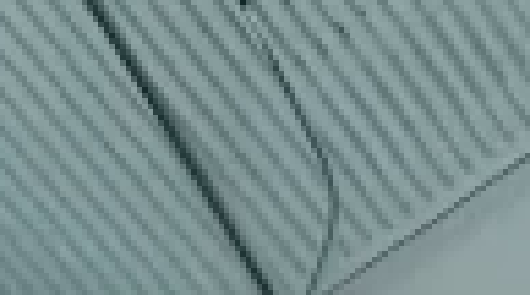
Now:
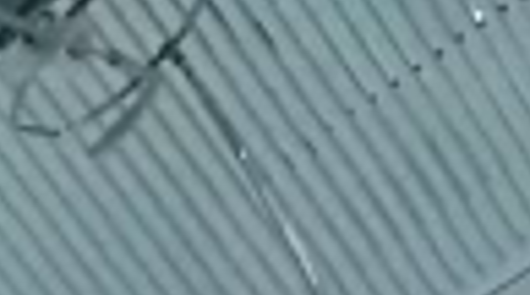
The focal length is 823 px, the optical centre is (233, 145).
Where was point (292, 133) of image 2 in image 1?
[320, 14]
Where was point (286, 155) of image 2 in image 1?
[315, 36]
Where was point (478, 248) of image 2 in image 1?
[511, 126]
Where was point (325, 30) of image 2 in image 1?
out of view
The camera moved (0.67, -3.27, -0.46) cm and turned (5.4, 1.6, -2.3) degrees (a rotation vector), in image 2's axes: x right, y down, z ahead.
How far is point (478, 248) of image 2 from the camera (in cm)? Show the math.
In image 1: (511, 126)
Lens distortion: too large to triangulate
Depth ≈ 70.8 cm
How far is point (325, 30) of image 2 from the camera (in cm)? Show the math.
In image 1: out of view, so can't triangulate
Depth ≈ 67.2 cm
